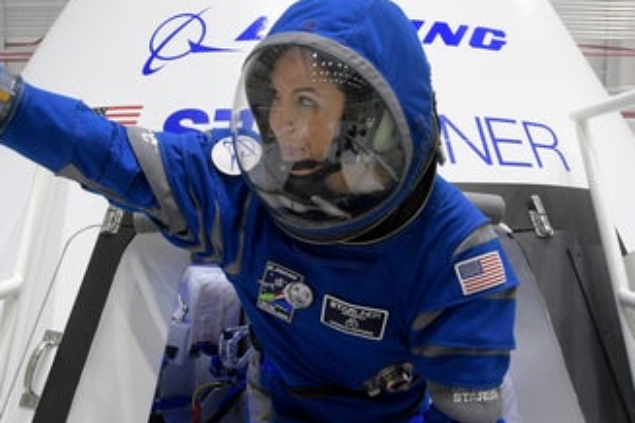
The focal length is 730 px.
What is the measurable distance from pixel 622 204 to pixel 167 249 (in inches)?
49.1

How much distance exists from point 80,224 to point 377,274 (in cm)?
84

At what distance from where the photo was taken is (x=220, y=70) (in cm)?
201

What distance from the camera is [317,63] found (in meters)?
1.30

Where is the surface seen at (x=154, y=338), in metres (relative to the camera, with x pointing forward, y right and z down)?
(1.84, -0.42, 0.33)

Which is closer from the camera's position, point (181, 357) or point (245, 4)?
point (245, 4)

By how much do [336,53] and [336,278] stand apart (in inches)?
16.6

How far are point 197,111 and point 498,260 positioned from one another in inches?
36.8

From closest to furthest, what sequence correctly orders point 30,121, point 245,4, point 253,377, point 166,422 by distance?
point 30,121
point 253,377
point 245,4
point 166,422

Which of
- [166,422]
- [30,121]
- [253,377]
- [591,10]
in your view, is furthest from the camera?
[591,10]

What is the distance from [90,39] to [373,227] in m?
1.34

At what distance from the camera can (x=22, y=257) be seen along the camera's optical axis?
1.55 meters

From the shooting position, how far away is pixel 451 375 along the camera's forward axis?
1.32m

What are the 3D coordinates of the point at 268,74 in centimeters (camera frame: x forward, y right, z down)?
(137, -9, -25)

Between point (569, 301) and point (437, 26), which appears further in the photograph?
point (437, 26)

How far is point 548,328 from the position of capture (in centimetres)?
187

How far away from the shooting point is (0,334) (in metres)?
1.43

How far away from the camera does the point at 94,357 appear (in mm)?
1675

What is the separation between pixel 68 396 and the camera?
1525 millimetres

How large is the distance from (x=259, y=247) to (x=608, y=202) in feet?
3.26

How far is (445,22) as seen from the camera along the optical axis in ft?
7.33

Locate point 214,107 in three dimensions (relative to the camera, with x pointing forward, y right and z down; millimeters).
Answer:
(1926, -271, -268)

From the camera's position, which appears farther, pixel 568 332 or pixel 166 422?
pixel 166 422
